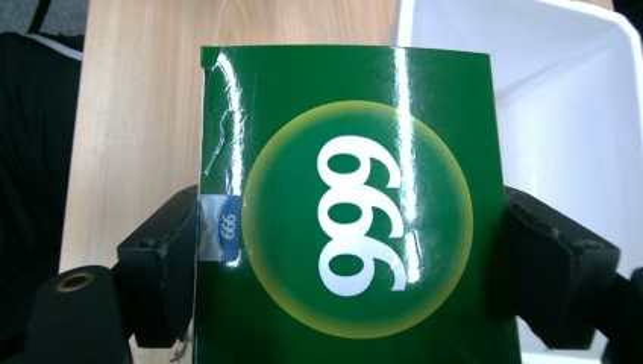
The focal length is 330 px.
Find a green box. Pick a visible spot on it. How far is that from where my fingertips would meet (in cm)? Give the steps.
Where the fingertips would meet: at (346, 201), depth ≈ 11.2 cm
Green box: at (354, 267), depth ≈ 8.1 cm
Ahead = object depth - fingertip depth = 8.1 - 11.2 = -3.1 cm
Right of the fingertips ≈ -0.1 cm
Down from the fingertips ≈ 1.5 cm
Straight-line distance = √(ahead² + right² + down²) = √((-3.1)² + (-0.1)² + 1.5²) = 3.4 cm
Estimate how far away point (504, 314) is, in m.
0.081
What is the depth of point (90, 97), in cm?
28.4
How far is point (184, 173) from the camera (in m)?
0.283
